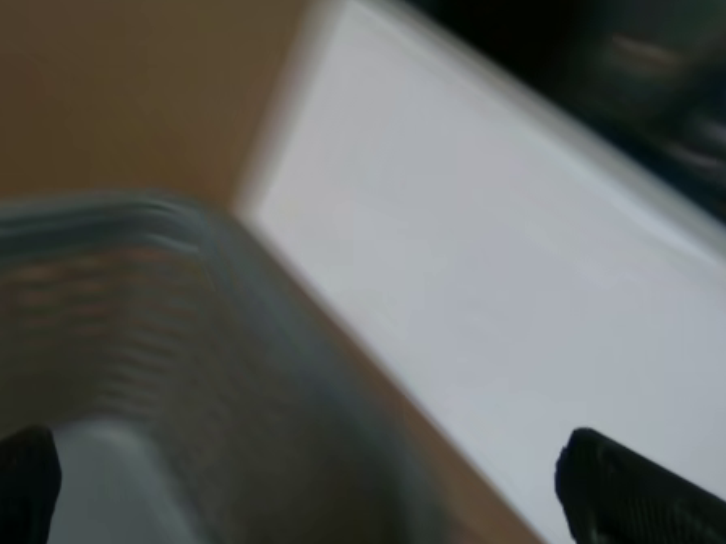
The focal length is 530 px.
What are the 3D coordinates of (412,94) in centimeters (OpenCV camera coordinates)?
(5.4, -20.2, 60.8)

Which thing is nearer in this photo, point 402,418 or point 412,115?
point 412,115

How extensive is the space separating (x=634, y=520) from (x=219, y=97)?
65.5 centimetres

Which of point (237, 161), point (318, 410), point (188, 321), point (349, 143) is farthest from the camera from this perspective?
point (237, 161)

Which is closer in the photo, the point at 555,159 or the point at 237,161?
the point at 555,159

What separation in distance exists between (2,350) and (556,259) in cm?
49.8

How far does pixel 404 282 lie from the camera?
0.678m

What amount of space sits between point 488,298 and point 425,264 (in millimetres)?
87

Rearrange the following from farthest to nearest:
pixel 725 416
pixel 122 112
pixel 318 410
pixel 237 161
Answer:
pixel 237 161 → pixel 122 112 → pixel 725 416 → pixel 318 410

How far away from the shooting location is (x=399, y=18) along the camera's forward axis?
1.968 ft

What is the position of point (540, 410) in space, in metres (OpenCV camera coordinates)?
(0.194, 0.153, 0.604)

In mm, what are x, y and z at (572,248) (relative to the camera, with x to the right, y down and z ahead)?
(204, -23, 542)

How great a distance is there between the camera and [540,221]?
55.6 cm

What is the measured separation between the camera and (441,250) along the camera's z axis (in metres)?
0.633

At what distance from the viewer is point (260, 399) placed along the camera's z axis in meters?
0.366

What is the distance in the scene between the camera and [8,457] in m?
0.080

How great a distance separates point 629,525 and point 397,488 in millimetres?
220

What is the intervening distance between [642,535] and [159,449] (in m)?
0.474

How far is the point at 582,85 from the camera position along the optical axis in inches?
21.38

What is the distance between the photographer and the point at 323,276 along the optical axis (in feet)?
2.505

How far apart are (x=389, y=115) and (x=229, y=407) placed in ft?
1.307

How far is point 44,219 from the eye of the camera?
0.305m

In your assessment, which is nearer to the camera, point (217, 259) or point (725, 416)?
point (217, 259)
